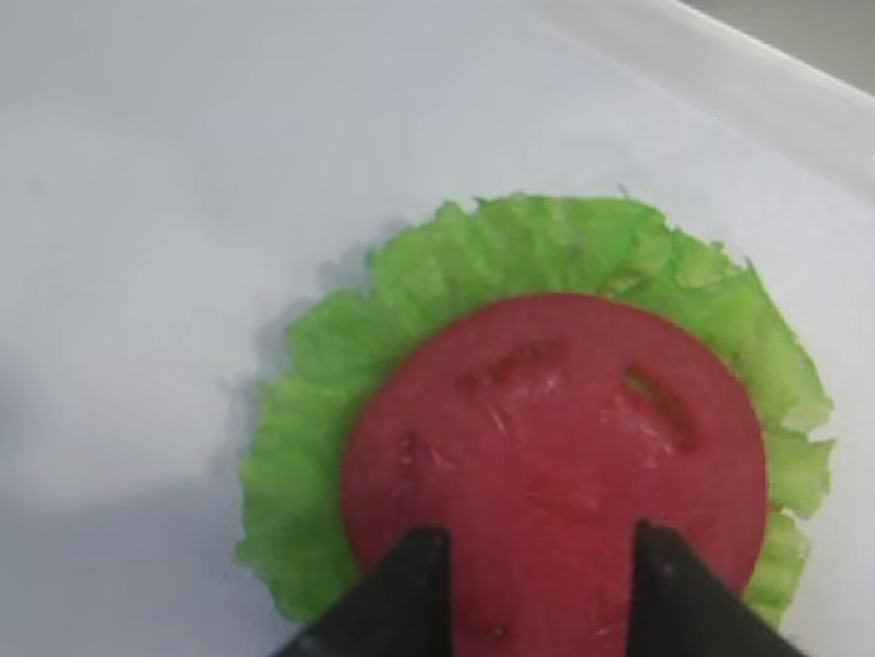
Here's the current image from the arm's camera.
1. Which way and how far, on each of its three axes, should the hand travel to reach the red tomato slice at x=561, y=420? Roughly is fine. Say it as you would aloud.
Right by zero inches, then up by zero inches, then forward by two inches.
